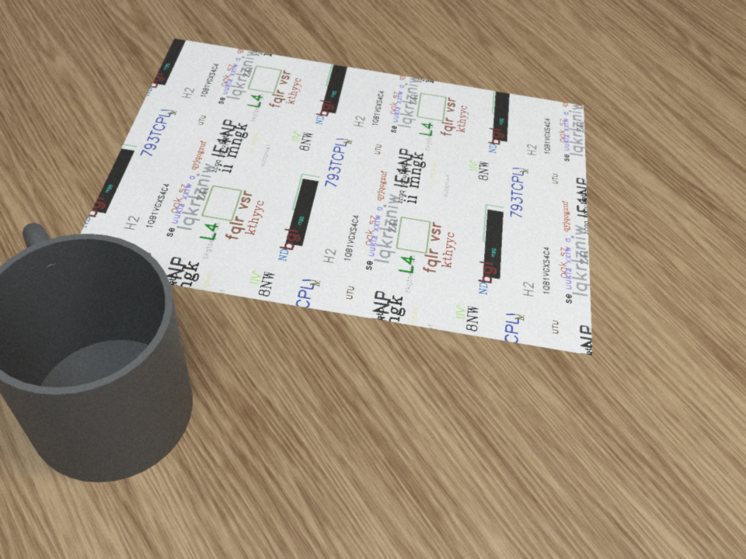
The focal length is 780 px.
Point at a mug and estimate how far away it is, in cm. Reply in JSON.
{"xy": [87, 337], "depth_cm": 39.5}
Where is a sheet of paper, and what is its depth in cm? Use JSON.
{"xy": [359, 195], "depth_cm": 48.5}
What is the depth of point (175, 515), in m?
0.358
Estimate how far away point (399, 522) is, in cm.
36.6
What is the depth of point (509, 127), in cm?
53.5
